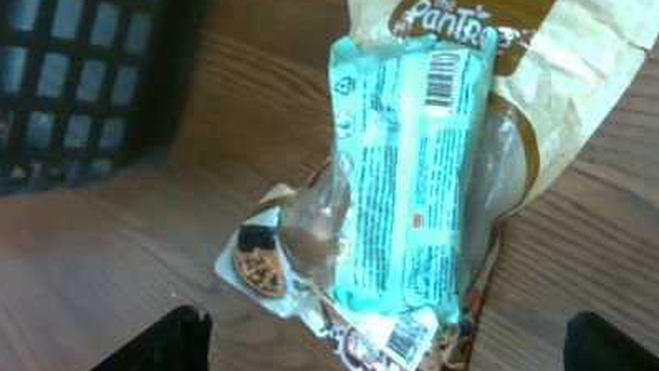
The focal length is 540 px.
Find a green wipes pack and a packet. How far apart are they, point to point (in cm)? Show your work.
Green wipes pack: at (411, 86), depth ~ 22.9 cm
Packet: at (573, 17), depth ~ 23.1 cm
Gap across the image ~ 7.6 cm
Depth gap = 23.1 - 22.9 = 0.2 cm
Straight-line distance = sqrt(gap across the image**2 + depth gap**2) = sqrt(7.6**2 + 0.2**2) = 7.6 cm
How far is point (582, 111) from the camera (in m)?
0.229
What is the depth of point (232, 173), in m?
0.368
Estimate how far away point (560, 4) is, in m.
0.234
